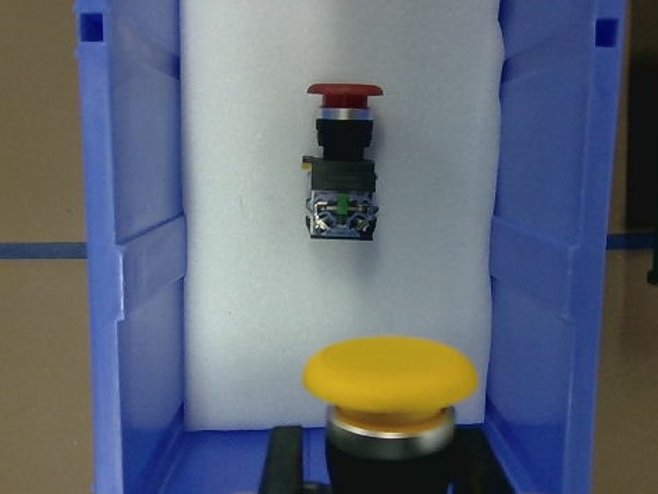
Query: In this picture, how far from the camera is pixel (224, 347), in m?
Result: I'd estimate 0.359m.
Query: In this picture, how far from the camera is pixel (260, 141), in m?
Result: I'd estimate 0.343m.
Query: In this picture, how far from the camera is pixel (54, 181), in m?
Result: I'd estimate 0.377m.
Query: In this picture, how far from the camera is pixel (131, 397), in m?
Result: I'd estimate 0.278m.
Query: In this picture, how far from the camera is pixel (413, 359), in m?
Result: I'd estimate 0.159m.
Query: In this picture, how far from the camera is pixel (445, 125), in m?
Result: I'd estimate 0.344m.
